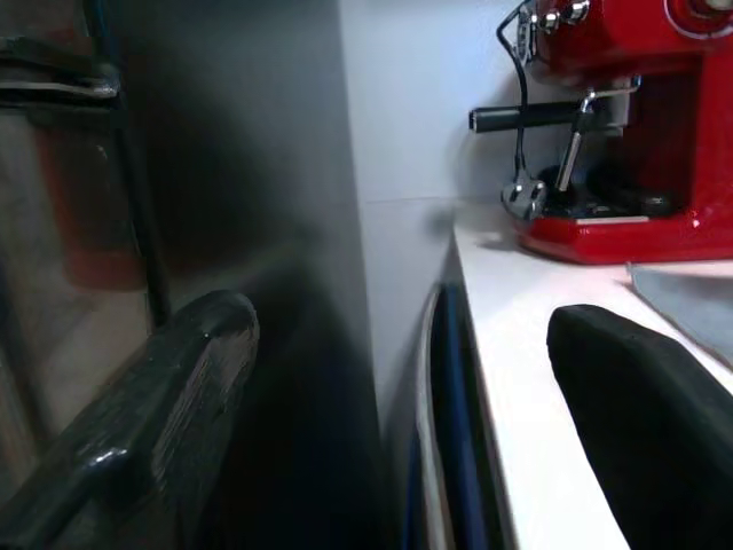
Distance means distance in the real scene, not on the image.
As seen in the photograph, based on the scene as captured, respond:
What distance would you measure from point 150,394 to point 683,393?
0.073 metres

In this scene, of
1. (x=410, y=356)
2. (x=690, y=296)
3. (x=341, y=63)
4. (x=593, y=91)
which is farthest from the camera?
(x=410, y=356)

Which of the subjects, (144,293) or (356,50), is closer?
(144,293)

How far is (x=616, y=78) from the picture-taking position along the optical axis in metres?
0.428

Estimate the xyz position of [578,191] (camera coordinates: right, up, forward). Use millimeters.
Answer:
(249, 101, 555)

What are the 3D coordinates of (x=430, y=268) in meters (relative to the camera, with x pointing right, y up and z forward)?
(0.088, 0.011, 0.695)

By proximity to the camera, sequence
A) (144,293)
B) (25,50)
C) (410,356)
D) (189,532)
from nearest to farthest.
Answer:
1. (189,532)
2. (25,50)
3. (144,293)
4. (410,356)

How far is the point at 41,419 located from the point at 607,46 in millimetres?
470

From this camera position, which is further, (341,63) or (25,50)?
(341,63)

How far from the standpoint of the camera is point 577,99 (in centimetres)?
51.9

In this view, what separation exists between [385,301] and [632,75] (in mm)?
433

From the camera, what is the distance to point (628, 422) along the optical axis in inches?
2.93

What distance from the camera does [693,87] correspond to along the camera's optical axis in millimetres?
408

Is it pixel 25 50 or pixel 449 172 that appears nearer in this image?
pixel 25 50

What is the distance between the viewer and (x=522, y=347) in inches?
11.09

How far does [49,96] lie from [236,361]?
111 millimetres

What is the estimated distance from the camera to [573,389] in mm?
93

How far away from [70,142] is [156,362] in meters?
0.114

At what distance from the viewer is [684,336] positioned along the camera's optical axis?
27.9 centimetres

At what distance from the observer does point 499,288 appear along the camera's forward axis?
1.296 feet

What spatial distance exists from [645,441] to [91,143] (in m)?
0.173

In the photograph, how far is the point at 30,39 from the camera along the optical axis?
0.426ft

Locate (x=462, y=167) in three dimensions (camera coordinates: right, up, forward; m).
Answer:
(0.128, 0.153, 0.655)
